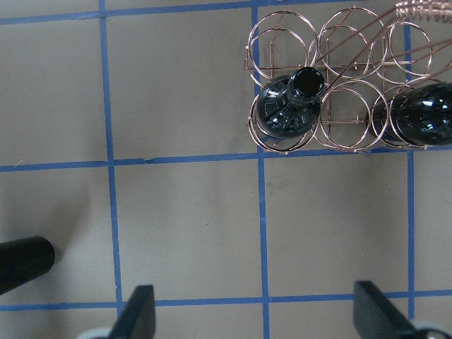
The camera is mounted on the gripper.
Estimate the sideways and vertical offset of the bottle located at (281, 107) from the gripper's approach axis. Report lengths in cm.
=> right 4.3 centimeters, up 10.6 centimeters
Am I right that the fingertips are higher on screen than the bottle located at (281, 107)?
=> no
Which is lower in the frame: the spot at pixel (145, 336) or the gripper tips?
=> the spot at pixel (145, 336)
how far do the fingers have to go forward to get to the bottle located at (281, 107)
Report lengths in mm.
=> about 187 millimeters
